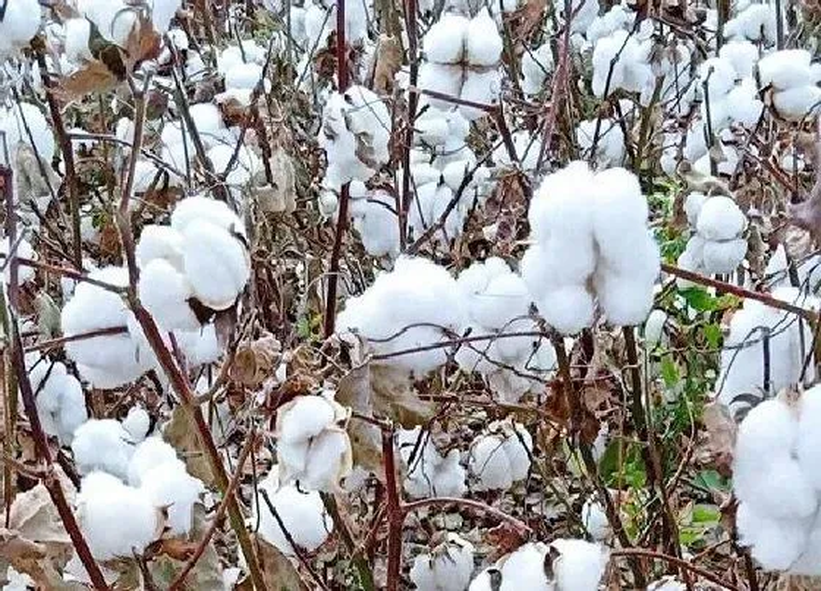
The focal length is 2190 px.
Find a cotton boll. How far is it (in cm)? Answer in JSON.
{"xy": [119, 512], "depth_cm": 125.9}
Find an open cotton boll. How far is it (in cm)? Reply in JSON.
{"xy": [313, 442], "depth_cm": 119.8}
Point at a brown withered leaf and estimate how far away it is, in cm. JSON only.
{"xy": [359, 428], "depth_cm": 125.4}
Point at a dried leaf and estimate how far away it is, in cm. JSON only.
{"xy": [188, 445], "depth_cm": 128.4}
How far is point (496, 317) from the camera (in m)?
1.359
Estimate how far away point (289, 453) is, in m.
1.202
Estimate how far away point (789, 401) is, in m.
1.076
